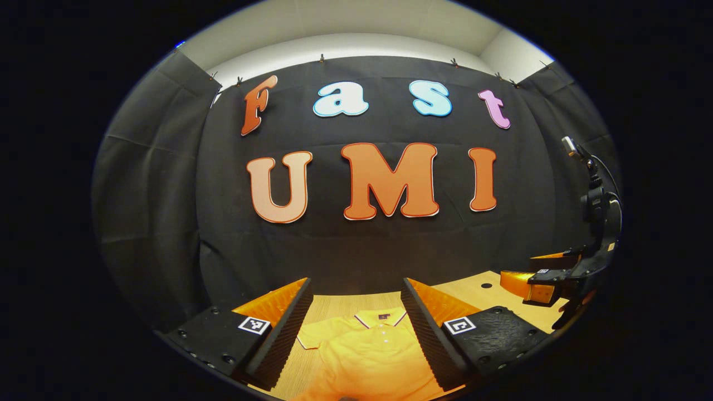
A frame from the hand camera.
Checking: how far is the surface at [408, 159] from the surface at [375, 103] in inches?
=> About 12.5 in.
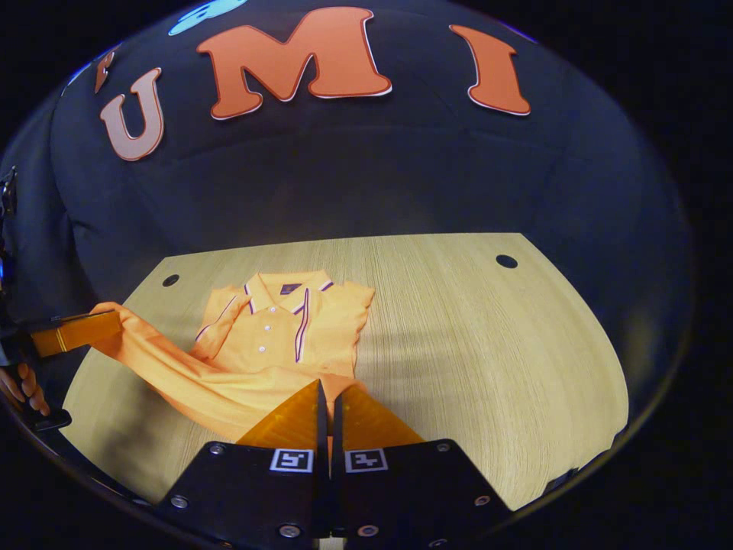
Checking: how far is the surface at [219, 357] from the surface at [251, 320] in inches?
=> About 3.5 in.
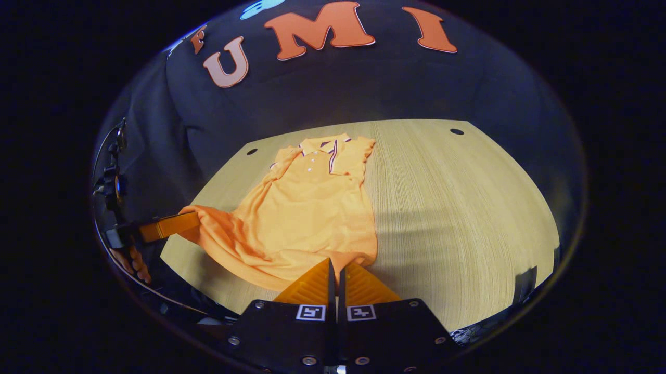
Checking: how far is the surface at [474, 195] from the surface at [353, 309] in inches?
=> About 12.6 in.
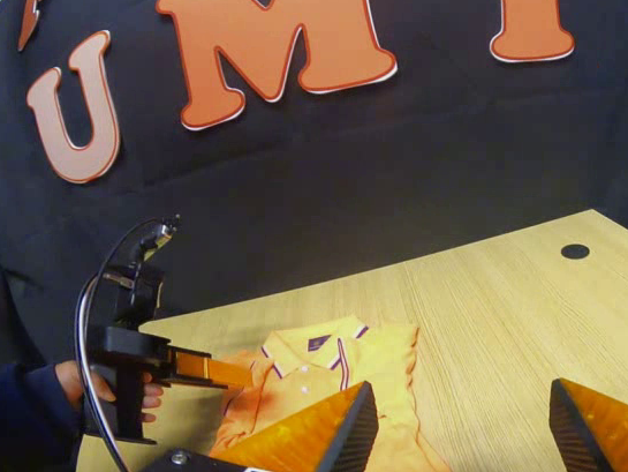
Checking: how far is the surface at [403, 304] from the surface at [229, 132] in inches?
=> About 16.0 in.
